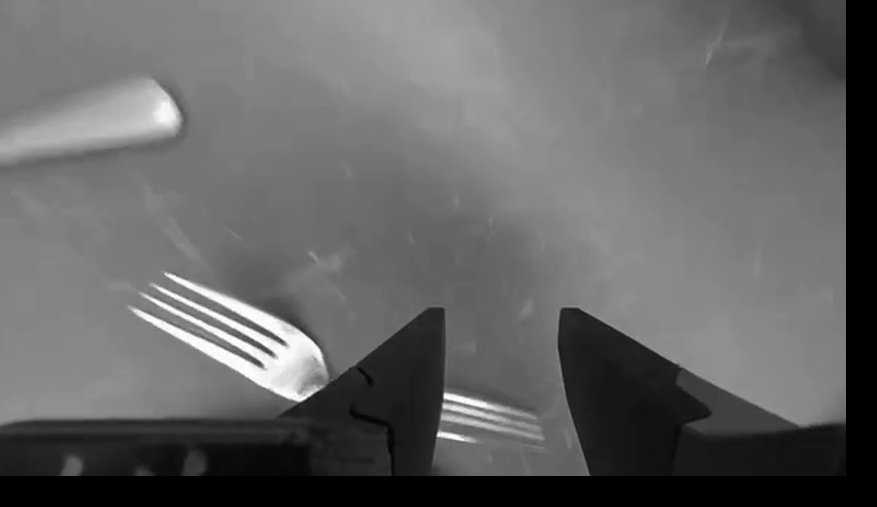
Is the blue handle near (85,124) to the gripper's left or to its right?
left
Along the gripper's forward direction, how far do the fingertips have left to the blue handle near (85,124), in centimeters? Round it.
7
